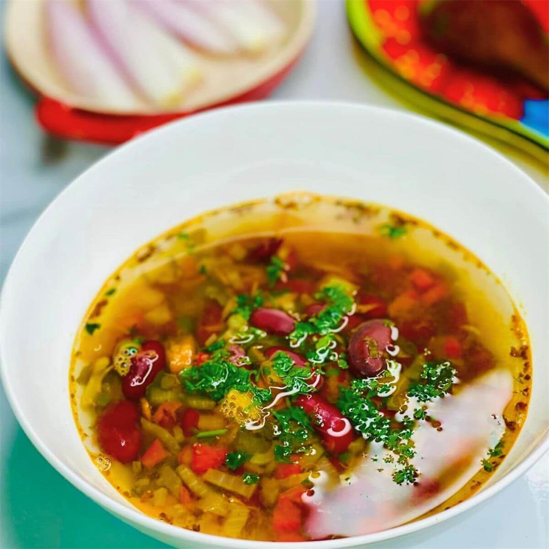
Find the depth of the red kidney bean at (120, 431). In cm, please. Tell me briefly.
=> About 29 centimetres from the camera.
gripper aperture needed for the red kidney bean at (120, 431)? In cm, please. Tell me briefly.
=> Maybe 1 centimetre.
Calculate the distance from the red kidney bean at (120, 431) to the chopped celery at (229, 482). In cm, please. Tell me briefly.
=> roughly 3 centimetres
Tell me the actual length of the diced carrot at (207, 457). In cm, please. Tell me briefly.
=> Around 1 centimetre, longest side.
